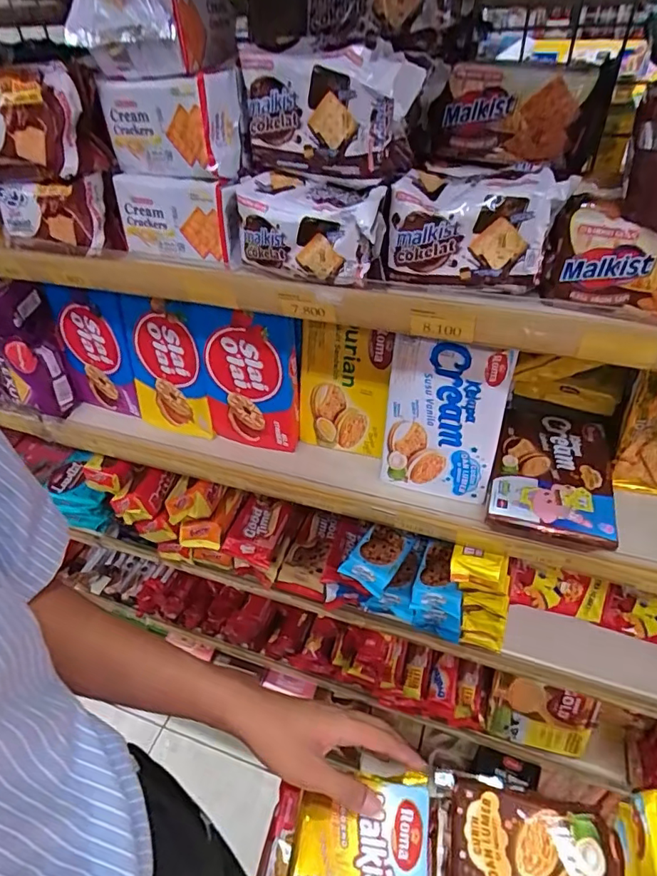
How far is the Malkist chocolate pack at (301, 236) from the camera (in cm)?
43.4
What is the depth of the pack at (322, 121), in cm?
41.3
